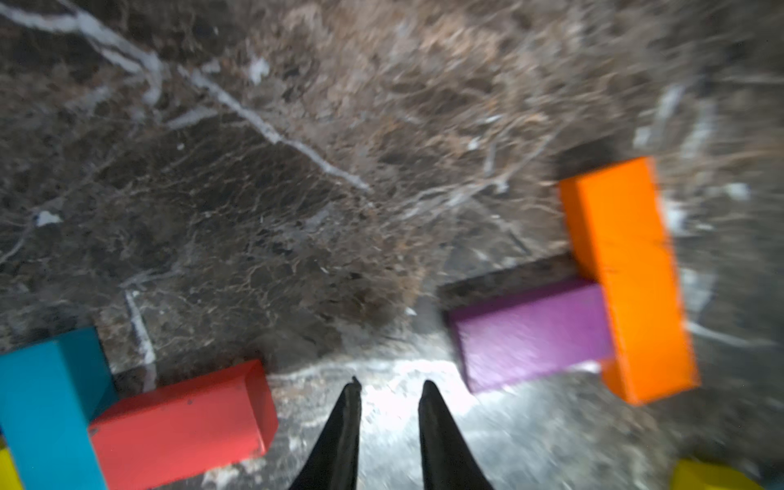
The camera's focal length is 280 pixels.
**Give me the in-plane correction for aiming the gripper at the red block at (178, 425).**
left: 7.7 centimeters, down: 1.6 centimeters

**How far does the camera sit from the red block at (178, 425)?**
~10.2 centimeters

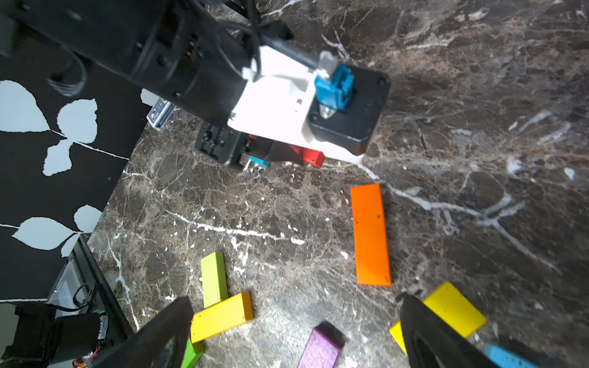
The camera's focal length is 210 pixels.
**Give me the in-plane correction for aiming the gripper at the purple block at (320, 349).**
right: 2.5 centimeters, down: 12.0 centimeters

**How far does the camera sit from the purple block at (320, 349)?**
~18.9 centimeters

